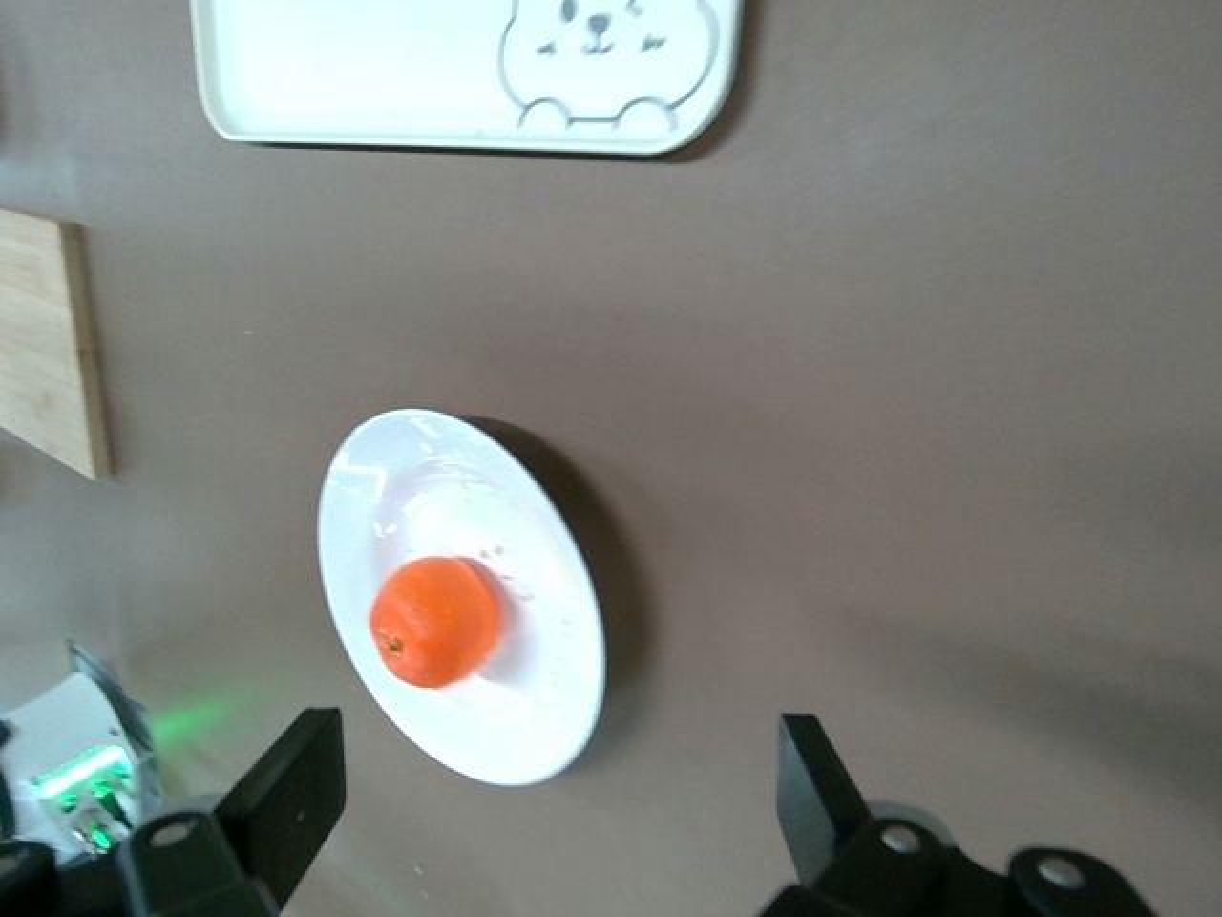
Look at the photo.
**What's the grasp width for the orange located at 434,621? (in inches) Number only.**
2.7

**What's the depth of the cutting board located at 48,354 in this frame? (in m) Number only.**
0.695

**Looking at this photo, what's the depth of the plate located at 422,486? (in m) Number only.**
0.441

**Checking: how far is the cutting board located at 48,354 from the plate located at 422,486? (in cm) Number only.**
50.7

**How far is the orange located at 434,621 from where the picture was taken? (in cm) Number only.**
39.7

